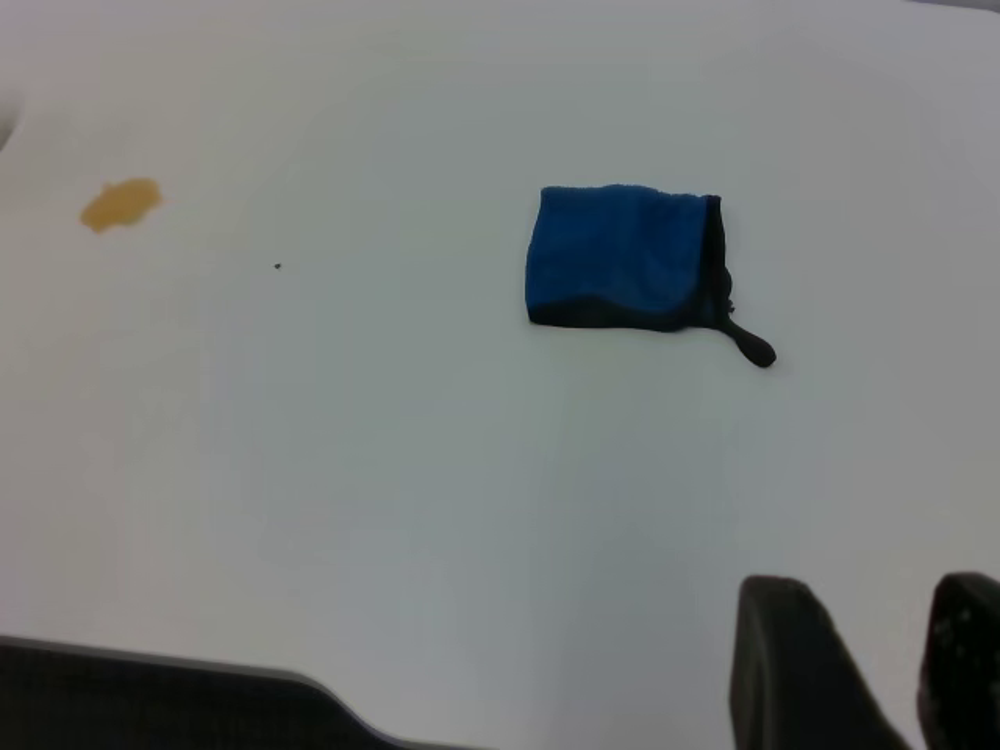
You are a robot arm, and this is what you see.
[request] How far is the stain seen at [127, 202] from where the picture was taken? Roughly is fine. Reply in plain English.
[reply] The stain seen at [127, 202] sits 62 centimetres from the camera.
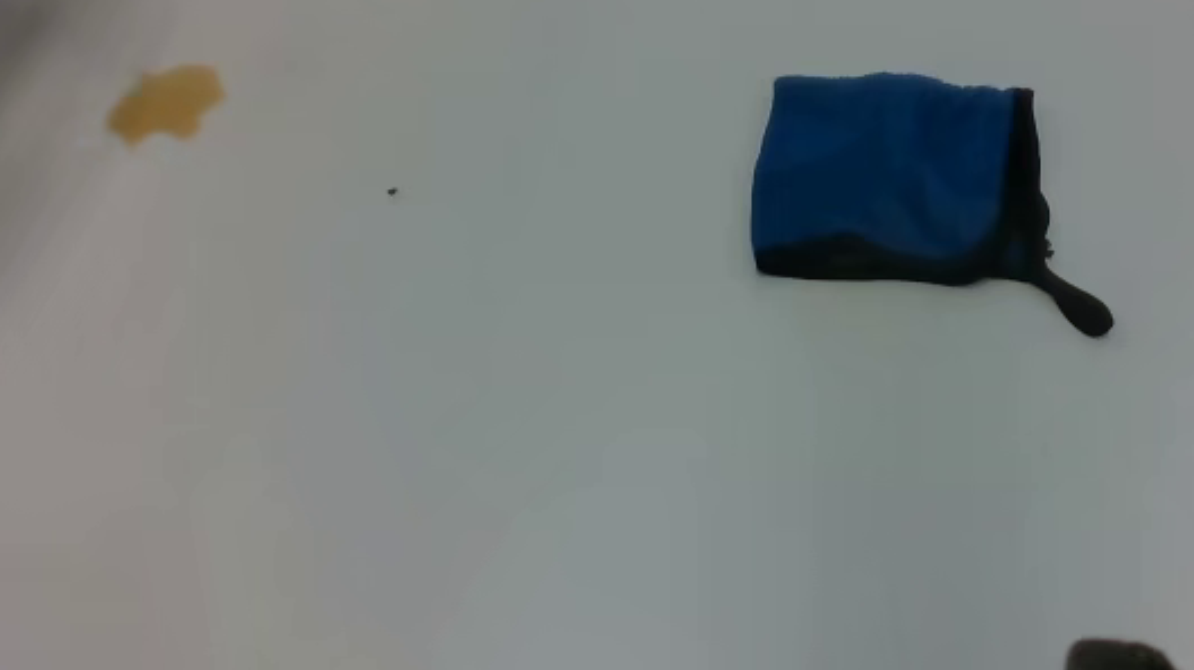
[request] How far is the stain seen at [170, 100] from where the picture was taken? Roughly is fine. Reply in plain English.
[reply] The stain seen at [170, 100] sits 62 centimetres from the camera.
